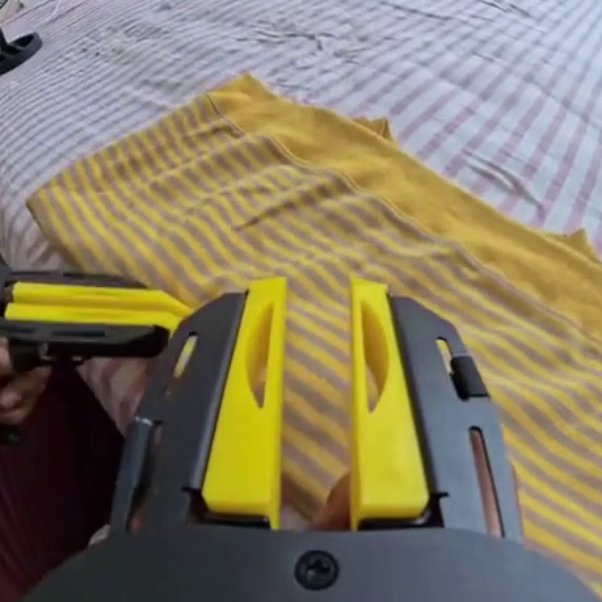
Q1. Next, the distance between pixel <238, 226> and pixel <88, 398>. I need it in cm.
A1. 38 centimetres

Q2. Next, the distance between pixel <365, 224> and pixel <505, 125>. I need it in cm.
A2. 38 centimetres

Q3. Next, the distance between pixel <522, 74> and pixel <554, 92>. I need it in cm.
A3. 9 centimetres

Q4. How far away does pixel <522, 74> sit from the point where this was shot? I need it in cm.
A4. 63 centimetres

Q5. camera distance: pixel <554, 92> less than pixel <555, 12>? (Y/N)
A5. Y

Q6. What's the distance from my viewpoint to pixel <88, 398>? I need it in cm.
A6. 53 centimetres

